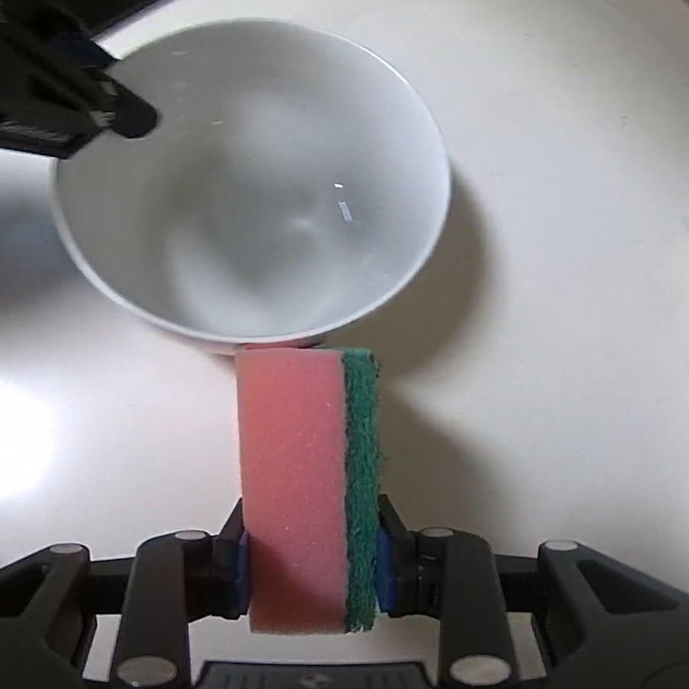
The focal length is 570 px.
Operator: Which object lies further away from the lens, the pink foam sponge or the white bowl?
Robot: the white bowl
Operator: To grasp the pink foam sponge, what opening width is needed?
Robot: 2.8 cm
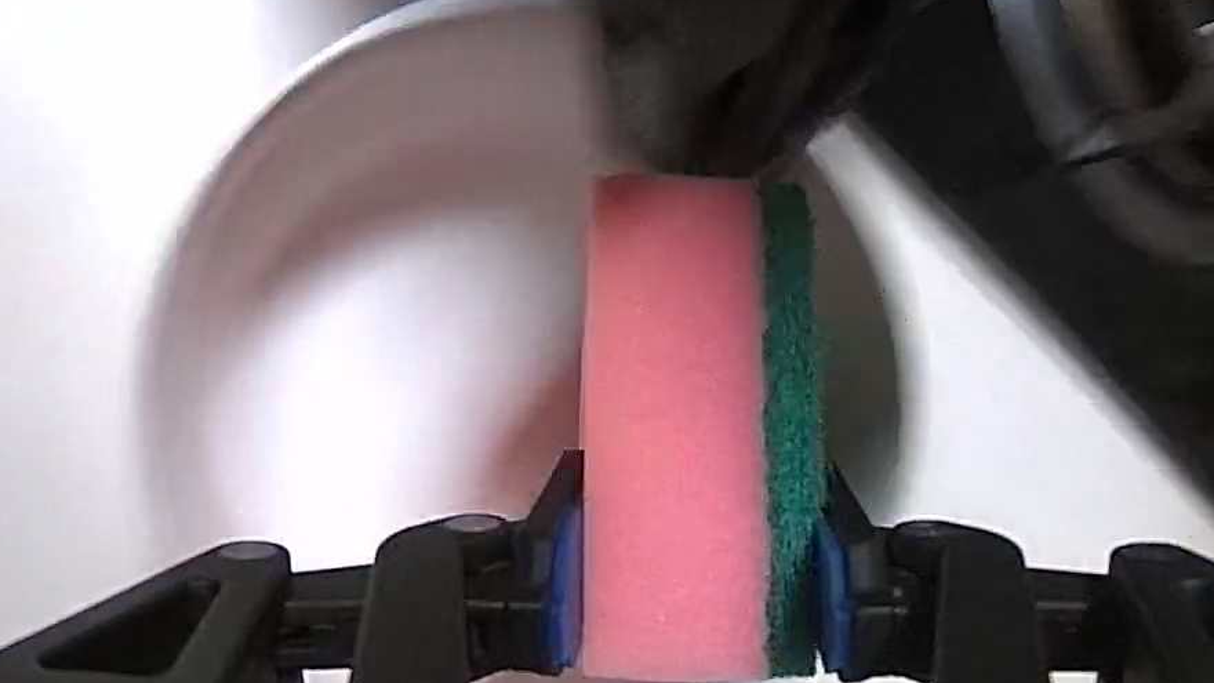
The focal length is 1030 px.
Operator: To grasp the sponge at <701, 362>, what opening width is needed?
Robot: 2.8 cm
